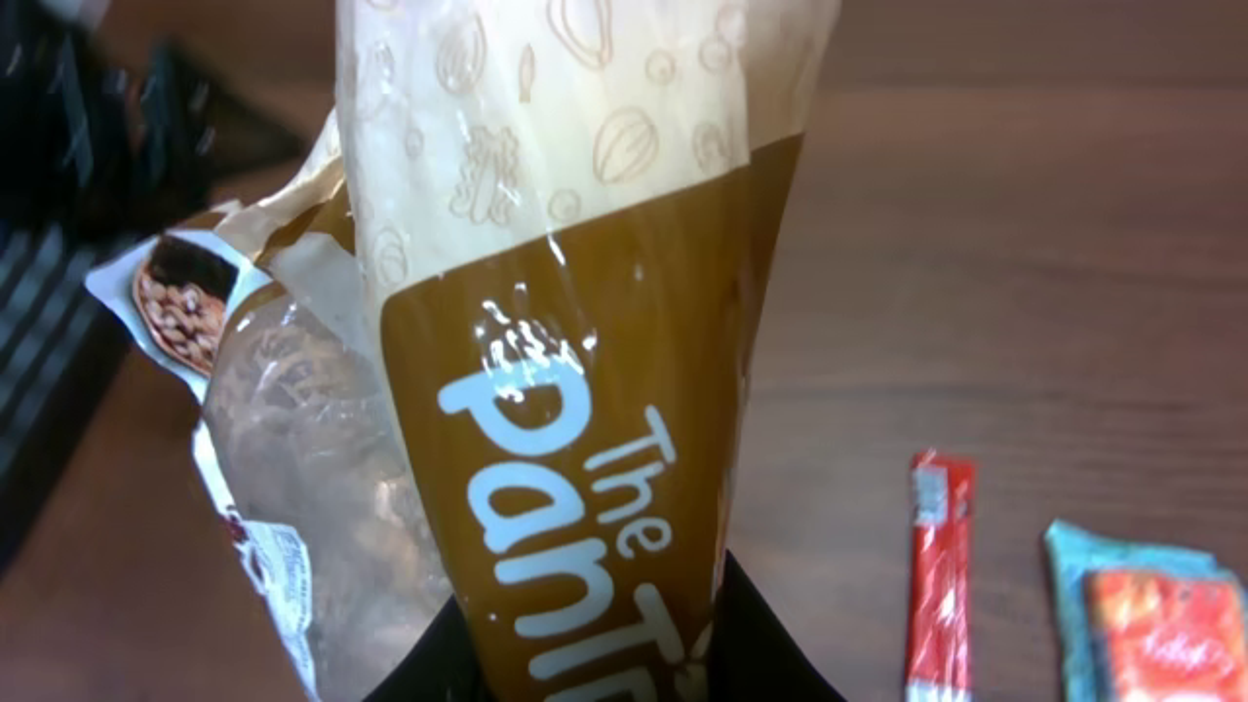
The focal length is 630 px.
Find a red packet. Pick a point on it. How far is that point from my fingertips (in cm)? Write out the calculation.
Where the fingertips would meet: at (617, 580), depth ~ 9.5 cm
Red packet: at (942, 476), depth ~ 36.9 cm
Ahead = object depth - fingertip depth = 36.9 - 9.5 = 27.4 cm
Right of the fingertips ~ 19.1 cm
Down from the fingertips ~ 4.1 cm
Distance = sqrt(ahead**2 + right**2 + down**2) = sqrt(27.4**2 + 19.1**2 + 4.1**2) = 33.7 cm
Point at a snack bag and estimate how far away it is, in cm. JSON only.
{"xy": [574, 127], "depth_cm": 5.7}
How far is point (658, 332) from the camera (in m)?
0.059
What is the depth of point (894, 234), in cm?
44.5
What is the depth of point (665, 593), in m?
0.064
